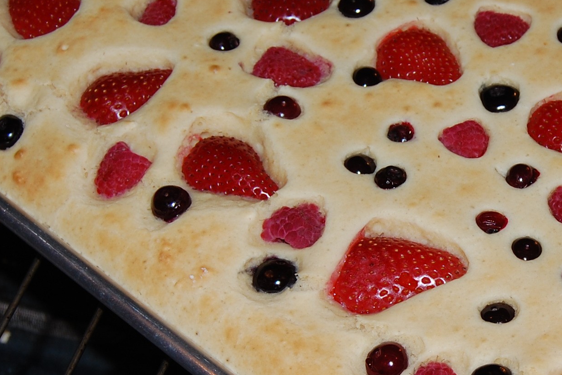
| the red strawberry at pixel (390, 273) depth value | 60.2 cm |
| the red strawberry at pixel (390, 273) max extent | 4.8 cm |
